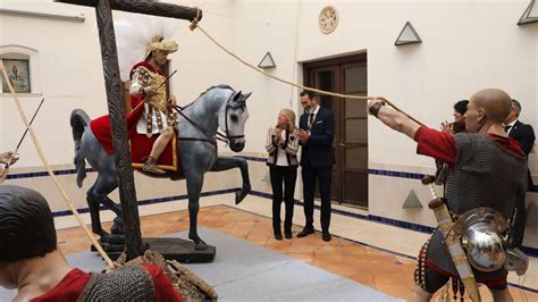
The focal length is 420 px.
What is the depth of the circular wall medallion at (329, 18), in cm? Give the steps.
Endpoints: (328, 5), (328, 34)
True size ~ 39.6 cm
Size in the image = 34 - 5 = 29 px
Depth = focal length * true size / size in the image = 420 * 39.6 / 29 = 573.5 cm
